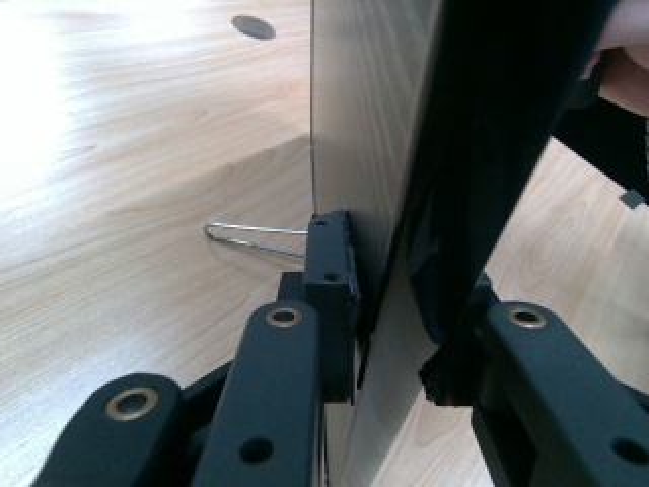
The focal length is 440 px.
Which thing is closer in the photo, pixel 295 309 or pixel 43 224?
pixel 295 309

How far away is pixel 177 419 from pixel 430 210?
0.043 meters

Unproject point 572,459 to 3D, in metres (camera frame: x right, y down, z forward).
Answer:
(0.028, 0.024, 0.048)

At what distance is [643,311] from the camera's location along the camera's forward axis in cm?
39.7

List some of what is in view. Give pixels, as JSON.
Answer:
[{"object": "thin board", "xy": [359, 122]}]

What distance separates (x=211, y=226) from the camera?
294 mm

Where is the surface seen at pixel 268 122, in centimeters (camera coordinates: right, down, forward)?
(-4.9, -10.6, 38.7)

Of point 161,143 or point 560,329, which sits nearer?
point 560,329

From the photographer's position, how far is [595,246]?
0.438m

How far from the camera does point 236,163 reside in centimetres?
34.1

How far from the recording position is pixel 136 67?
14.75 inches

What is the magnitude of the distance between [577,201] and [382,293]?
49.4 centimetres

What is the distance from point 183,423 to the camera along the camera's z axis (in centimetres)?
6.2

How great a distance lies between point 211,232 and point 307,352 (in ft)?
0.778

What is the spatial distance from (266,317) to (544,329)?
46mm

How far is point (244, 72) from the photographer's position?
42.5cm

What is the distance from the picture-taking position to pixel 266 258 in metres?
0.293

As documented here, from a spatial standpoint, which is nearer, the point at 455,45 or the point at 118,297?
the point at 455,45
